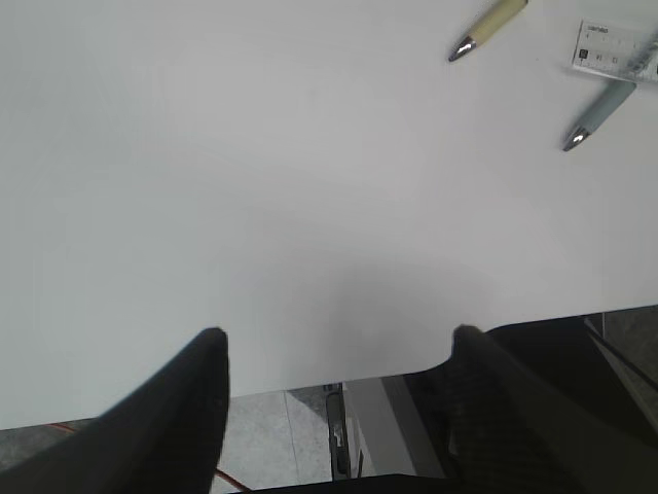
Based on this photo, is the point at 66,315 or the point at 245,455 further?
the point at 245,455

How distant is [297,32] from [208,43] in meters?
0.054

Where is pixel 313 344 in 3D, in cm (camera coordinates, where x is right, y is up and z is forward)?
(-1.1, -7.4, 33.5)

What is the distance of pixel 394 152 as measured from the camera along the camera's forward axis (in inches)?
12.59

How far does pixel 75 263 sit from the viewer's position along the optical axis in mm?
321

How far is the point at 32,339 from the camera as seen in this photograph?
0.327m

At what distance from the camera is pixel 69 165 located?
0.312 m

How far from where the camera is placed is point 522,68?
1.038 feet

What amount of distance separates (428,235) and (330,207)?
6.6 cm

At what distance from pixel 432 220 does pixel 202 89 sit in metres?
0.166

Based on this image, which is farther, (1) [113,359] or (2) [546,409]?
(1) [113,359]

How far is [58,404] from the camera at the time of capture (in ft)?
1.092

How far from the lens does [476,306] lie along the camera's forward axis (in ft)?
1.105

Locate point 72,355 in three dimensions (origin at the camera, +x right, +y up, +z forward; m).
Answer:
(-0.166, -0.080, 0.329)

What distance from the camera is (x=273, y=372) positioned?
0.336 meters

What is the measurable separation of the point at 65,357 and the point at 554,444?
0.331m

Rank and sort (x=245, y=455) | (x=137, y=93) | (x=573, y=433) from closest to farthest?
(x=573, y=433)
(x=137, y=93)
(x=245, y=455)
